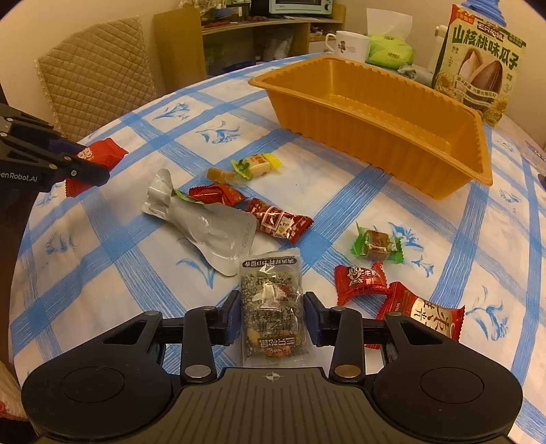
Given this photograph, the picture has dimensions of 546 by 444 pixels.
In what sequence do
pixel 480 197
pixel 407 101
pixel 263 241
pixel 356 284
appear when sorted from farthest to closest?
1. pixel 407 101
2. pixel 480 197
3. pixel 263 241
4. pixel 356 284

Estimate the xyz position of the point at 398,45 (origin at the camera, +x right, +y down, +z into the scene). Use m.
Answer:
(0.346, -0.523, 0.488)

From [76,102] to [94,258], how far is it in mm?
862

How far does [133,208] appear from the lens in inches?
8.81

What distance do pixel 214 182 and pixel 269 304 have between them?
135 millimetres

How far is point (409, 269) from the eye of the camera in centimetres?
18.7

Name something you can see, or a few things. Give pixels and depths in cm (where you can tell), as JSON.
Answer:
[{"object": "clear nut-bar packet", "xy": [273, 307]}, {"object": "green tissue pack", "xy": [389, 51], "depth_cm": 49.7}, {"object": "sunflower-seed bag", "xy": [478, 65]}, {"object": "silver pouch", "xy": [208, 225], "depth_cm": 18.7}]

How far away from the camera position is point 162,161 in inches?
10.51

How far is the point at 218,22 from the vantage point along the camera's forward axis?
0.722m

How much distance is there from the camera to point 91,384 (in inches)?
1.67

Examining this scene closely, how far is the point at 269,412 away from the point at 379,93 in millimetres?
426

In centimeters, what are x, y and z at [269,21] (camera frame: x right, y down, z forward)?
(-1.1, -91.3, 79.7)

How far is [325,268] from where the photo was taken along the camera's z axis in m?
0.188

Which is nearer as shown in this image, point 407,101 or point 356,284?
point 356,284

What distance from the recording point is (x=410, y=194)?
23.7 centimetres

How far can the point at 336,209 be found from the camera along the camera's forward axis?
0.730ft

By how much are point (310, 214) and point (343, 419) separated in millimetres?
188

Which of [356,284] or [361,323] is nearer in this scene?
[361,323]
